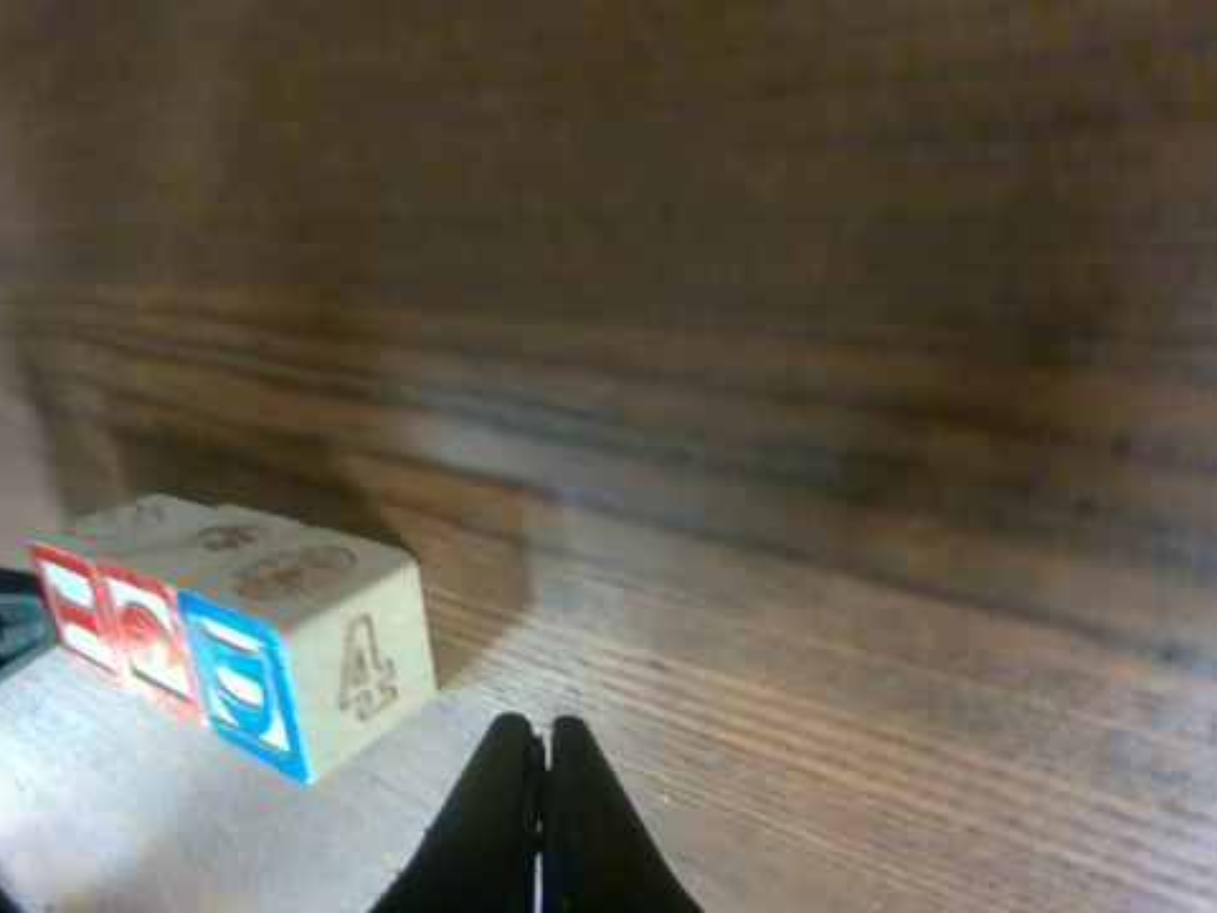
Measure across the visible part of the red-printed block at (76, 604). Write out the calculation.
Physical span ~ 2.7 cm
Edges: (58, 552), (101, 674)
Span in the image = sqrt((101 - 58)**2 + (674 - 552)**2) = 129 px
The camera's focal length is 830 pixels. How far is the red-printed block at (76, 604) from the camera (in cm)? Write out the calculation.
Distance = focal length * physical span / span in the image = 830 * 2.7 / 129 = 17.4 cm
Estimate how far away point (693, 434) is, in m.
0.106
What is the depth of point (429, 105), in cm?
11.5
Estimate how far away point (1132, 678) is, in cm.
8.4
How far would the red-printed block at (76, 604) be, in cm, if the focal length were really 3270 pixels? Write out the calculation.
Distance = focal length * physical span / span in the image = 3270 * 2.7 / 129 = 68.4 cm
